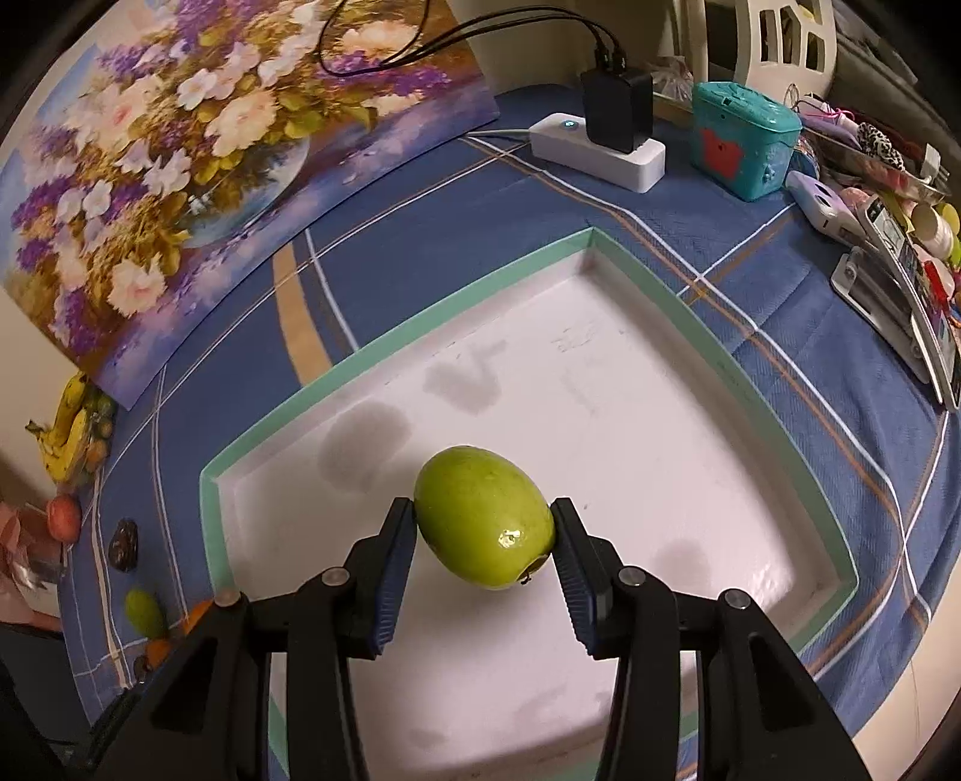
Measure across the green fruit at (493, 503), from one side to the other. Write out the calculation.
True span ≈ 3.7 cm
Opposite edges: (439, 558), (524, 473)
Apparent span = sqrt((524 - 439)^2 + (558 - 473)^2) = 120 px
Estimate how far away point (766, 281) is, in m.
0.168
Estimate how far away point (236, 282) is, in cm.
30.8
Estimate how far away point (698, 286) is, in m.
0.179
